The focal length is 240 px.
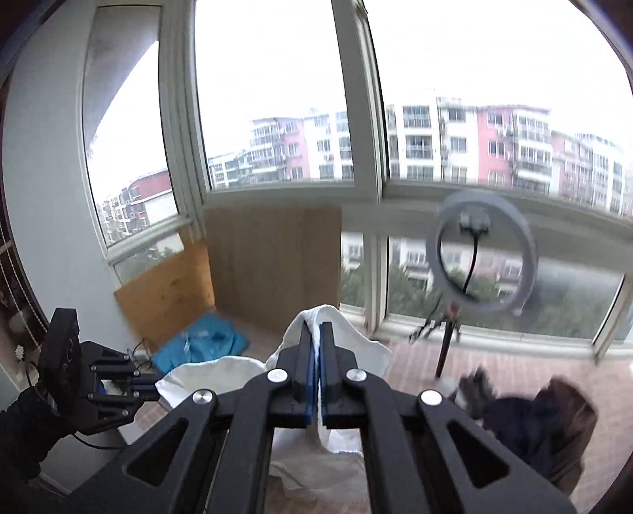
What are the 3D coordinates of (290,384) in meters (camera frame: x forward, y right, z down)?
(0.080, -0.009, 0.042)

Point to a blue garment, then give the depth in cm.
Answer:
(202, 344), 69.6 cm

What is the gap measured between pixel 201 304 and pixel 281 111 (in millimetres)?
817

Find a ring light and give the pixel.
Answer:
(481,257)

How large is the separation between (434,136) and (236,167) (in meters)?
0.605

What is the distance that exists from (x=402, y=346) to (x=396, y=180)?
0.476 metres

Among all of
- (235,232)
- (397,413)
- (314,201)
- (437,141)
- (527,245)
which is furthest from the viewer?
(235,232)

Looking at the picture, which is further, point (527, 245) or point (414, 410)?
point (527, 245)

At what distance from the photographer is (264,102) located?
588 millimetres

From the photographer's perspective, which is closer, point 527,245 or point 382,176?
point 527,245

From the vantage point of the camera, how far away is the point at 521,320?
561 millimetres

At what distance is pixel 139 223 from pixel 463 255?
1026 millimetres

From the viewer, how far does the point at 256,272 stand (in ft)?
2.646

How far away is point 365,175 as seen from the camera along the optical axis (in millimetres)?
539

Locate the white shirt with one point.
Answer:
[340, 341]

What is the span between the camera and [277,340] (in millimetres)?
777

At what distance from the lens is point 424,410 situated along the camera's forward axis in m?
0.062

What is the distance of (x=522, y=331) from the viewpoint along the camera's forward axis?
574 millimetres

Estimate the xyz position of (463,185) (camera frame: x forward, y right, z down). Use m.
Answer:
(0.476, 0.342, -0.186)

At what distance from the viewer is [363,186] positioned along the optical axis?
1.812ft
